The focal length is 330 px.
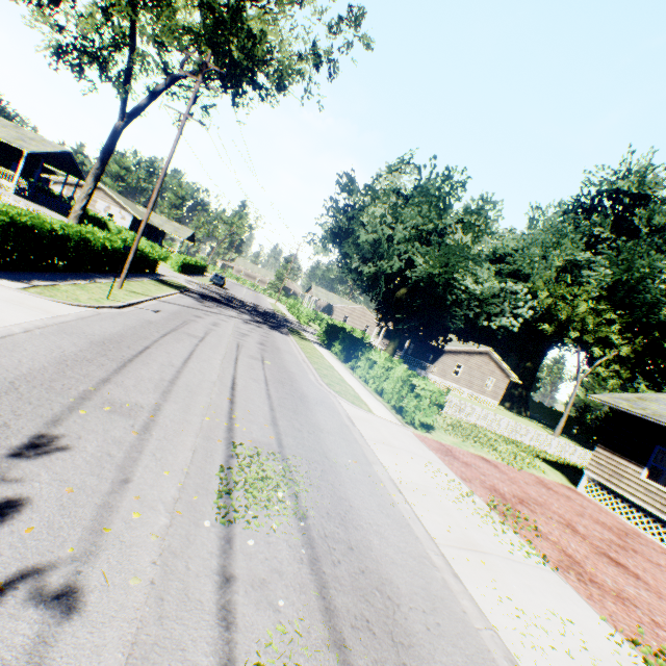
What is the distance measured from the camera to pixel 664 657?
232 inches

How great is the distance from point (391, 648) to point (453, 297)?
13.3 metres

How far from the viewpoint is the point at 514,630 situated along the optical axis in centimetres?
490

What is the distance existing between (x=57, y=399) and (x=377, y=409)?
1133 cm

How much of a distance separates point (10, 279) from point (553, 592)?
16561mm

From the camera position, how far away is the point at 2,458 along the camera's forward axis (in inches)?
160

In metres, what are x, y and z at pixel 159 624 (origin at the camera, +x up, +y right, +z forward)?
(-2.68, -1.59, 3.05)

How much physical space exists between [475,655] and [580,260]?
5388cm

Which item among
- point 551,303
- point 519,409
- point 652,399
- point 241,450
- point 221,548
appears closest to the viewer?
point 221,548

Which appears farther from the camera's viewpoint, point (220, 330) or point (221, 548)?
point (220, 330)

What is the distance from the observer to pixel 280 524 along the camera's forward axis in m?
5.00

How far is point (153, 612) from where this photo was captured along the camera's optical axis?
313 centimetres

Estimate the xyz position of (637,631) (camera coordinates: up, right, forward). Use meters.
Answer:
(-5.67, 5.79, 6.33)

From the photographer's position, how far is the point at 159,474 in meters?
4.99

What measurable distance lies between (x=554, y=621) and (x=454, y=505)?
2.91 meters

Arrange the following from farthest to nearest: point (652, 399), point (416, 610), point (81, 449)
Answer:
point (652, 399) > point (81, 449) > point (416, 610)

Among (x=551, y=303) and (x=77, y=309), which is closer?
(x=77, y=309)

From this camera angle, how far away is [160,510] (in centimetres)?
433

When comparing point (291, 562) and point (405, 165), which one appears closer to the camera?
point (291, 562)

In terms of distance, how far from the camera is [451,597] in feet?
16.4

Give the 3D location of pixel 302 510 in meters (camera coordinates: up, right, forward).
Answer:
(-2.97, -0.51, 5.57)

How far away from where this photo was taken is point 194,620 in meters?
3.21

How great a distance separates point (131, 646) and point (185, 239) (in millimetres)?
67703
